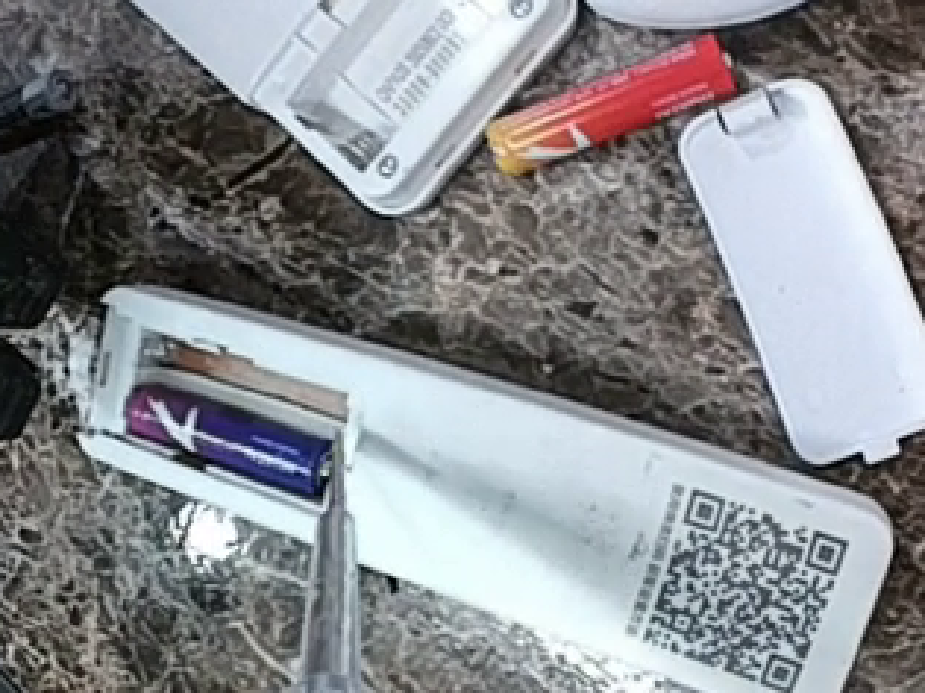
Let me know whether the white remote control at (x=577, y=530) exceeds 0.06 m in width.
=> No.
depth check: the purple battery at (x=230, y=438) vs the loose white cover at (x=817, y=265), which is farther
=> The purple battery.
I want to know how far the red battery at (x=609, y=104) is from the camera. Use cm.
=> 15.2 cm.
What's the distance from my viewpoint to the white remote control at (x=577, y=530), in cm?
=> 15.2 cm.
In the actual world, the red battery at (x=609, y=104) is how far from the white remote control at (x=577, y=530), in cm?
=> 6.9 cm.
